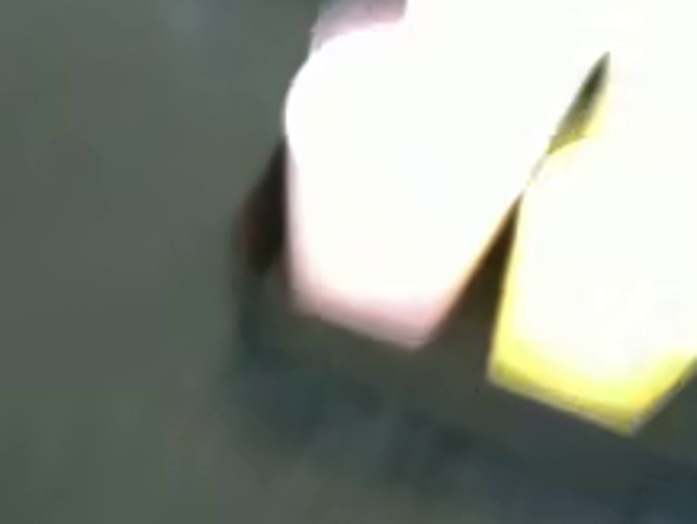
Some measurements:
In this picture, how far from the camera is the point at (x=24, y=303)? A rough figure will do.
About 16 inches
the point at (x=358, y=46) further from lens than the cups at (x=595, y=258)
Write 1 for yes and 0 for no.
1
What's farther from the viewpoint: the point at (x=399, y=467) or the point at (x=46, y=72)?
The point at (x=46, y=72)
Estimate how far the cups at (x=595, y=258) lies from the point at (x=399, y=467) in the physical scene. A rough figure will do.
About 4 inches
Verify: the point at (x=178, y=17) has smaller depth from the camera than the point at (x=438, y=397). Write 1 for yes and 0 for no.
0
